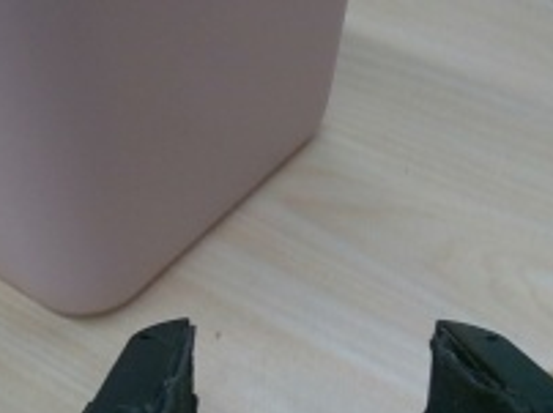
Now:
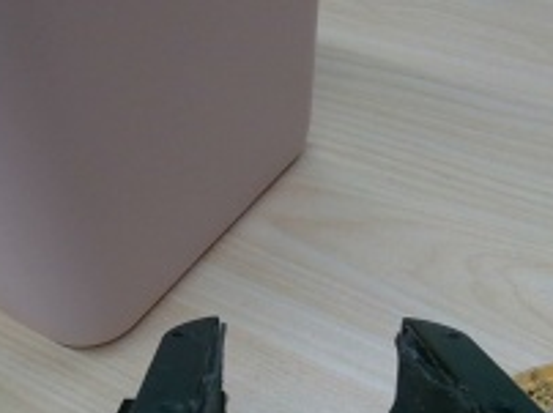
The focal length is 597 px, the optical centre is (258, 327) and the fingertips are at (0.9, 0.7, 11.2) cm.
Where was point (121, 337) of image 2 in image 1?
[120, 308]
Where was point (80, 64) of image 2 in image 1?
out of view
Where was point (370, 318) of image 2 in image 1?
[385, 309]
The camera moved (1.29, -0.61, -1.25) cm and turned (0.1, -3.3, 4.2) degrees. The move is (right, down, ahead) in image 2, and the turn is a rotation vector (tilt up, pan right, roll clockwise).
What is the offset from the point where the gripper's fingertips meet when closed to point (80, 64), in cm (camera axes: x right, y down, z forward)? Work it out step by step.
Same point in image 1: out of view, so can't triangulate
Depth by eye ≈ 13.2 cm
Right of the camera = (x - centre x) * depth / focal length = (80 - 258) * 13.2 / 597 = -3.9 cm
Down from the camera = (y - centre y) * depth / focal length = (64 - 327) * 13.2 / 597 = -5.8 cm
Offset = (right, down, depth) - fingertips = (-3.9, -5.8, 13.2) - (0.9, 0.7, 11.2) = (-4.8, -6.5, 2.0) cm
Between the fingers? no
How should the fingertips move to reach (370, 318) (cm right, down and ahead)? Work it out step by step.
Same point in image 1: (385, 309)
Lens distortion: small
With the camera's turn undone = (385, 309) rotated by (-0.1, 3.3, -4.2) degrees = (420, 299)
Parallax in x = 420 - 370 = 50 px
Pixels from centre = 420 - 258 = 162 px
Depth = (focal length * move right - pixels from centre * move ahead) / parallax = (597 * 1.29 - 162 * (-1.25)) / 50 = (770.13 - (-202.5)) / 50 = 972.63 / 50 = 19.5 cm
Right of the camera = (x - centre x) * depth / focal length = (370 - 258) * 19.5 / 597 = 3.7 cm
Down from the camera = (y - centre y) * depth / focal length = (318 - 327) * 19.5 / 597 = -0.3 cm
Offset = (right, down, depth) - fingertips = (3.7, -0.3, 19.5) - (0.9, 0.7, 11.2) = (2.8, -1.0, 8.3) cm
Between the fingers? no
